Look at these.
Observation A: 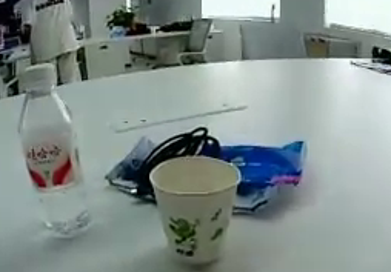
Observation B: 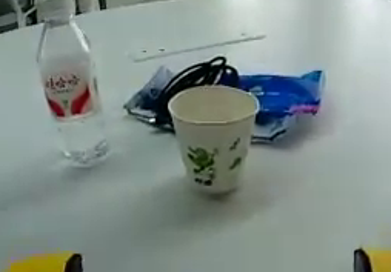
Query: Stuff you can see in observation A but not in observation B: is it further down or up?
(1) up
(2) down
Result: 1
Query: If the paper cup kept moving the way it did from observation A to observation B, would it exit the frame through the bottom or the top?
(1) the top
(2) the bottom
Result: 1
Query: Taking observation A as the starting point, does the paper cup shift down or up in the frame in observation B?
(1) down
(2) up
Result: 2
